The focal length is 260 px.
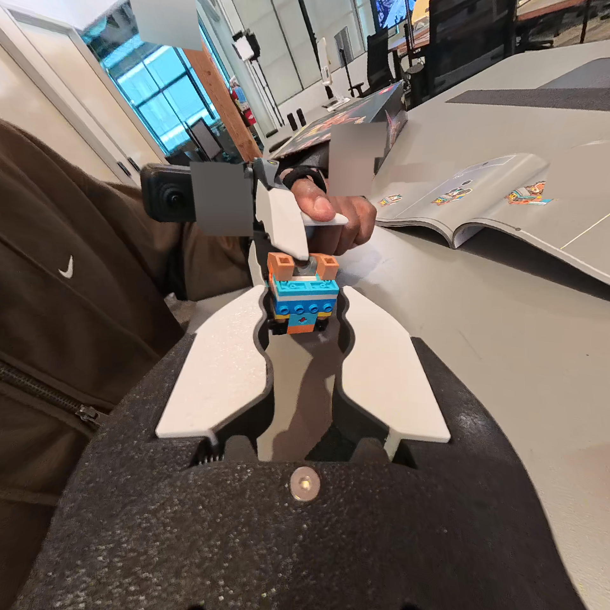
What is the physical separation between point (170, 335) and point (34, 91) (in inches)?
134.94

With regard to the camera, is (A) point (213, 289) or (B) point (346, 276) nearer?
(B) point (346, 276)

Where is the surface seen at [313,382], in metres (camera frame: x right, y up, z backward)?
(0.007, -0.063, -0.207)

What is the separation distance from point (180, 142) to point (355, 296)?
5.677 metres

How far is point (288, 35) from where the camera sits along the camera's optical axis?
15.536 feet

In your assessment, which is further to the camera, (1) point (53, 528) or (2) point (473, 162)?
(2) point (473, 162)

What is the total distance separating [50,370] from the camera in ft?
0.683

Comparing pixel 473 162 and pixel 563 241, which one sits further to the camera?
pixel 473 162

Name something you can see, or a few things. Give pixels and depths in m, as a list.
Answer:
- small lego model (301, 297): 0.126 m
- grey table (495, 314): 0.181 m
- open instruction booklet (495, 205): 0.210 m

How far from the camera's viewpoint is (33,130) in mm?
2077

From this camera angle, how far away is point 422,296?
8.65 inches

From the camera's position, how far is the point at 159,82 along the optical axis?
410.8 cm

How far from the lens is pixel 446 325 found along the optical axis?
0.191 m

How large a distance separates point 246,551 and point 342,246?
0.214 meters

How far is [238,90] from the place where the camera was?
238.7 centimetres

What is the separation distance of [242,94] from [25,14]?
2.048m

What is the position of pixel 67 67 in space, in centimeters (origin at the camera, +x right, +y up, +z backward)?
(-244.1, 244.4, -263.1)

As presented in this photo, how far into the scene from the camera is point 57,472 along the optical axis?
0.625 feet
